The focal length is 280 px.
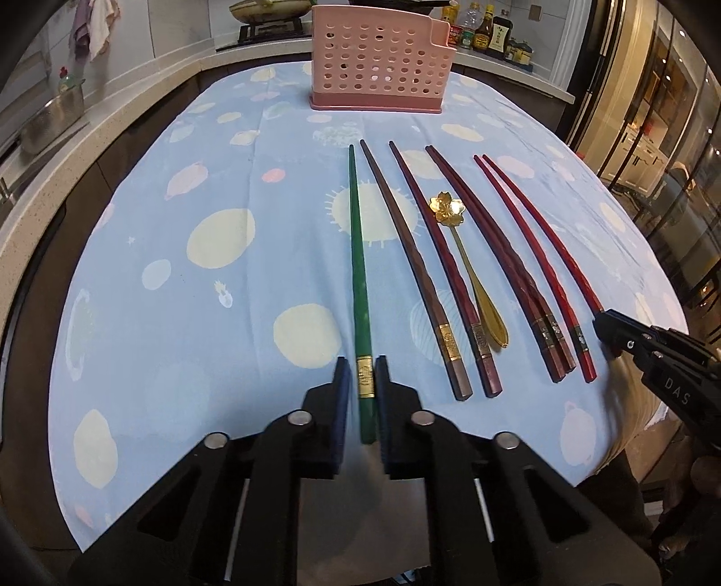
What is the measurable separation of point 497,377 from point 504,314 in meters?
0.04

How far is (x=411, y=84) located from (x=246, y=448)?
0.39 m

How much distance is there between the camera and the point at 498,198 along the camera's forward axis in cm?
21.4

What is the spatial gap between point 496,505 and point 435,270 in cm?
13.3

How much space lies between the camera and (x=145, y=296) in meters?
0.14

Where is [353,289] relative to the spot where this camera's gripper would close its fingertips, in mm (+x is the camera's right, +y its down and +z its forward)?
(-4, -36, 20)

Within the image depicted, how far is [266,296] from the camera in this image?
14.4 cm

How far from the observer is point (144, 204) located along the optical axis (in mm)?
182

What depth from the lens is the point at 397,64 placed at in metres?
0.25

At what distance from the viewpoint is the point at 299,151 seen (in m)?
0.23

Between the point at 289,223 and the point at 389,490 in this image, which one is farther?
the point at 289,223

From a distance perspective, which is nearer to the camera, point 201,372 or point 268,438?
point 268,438

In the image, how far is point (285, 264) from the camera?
0.16 m

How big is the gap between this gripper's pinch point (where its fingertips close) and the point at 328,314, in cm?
3.1

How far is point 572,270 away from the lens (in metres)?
0.17

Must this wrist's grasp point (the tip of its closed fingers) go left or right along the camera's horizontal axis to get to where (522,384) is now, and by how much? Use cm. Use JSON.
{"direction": "right", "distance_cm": 8.7}

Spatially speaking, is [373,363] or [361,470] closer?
[361,470]

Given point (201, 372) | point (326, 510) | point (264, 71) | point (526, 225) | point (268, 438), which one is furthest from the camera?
point (264, 71)

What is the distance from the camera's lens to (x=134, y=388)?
10.6cm

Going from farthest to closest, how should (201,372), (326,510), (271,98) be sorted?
1. (271,98)
2. (201,372)
3. (326,510)

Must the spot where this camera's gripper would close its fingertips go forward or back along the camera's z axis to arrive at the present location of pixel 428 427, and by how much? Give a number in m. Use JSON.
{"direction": "back", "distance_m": 0.056}

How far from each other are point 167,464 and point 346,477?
87 millimetres

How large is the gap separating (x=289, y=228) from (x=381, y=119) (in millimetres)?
209

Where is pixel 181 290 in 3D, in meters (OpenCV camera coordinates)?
(-0.107, -0.001, 0.141)

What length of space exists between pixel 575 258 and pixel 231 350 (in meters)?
0.26

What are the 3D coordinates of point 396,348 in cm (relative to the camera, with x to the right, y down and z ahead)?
(1.7, 2.8, 13.4)

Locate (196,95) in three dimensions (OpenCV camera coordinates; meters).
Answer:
(-0.457, -0.546, 0.518)
